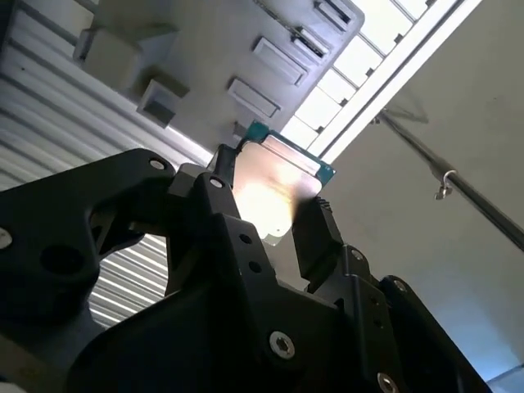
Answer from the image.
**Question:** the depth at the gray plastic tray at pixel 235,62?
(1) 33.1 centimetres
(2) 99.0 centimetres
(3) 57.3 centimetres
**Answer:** 1

